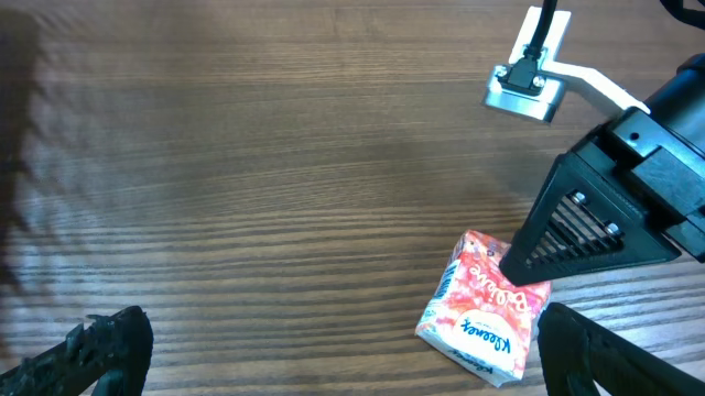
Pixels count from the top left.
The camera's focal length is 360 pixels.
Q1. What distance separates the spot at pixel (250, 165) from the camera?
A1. 25.3 centimeters

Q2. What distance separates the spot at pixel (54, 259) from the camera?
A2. 20.7 centimeters

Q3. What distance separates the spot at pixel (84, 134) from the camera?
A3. 24.8 centimeters

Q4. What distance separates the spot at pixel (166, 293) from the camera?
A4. 20.5 centimeters

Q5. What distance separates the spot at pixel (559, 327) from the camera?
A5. 8.4 centimeters

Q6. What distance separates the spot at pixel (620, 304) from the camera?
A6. 23.6 centimeters

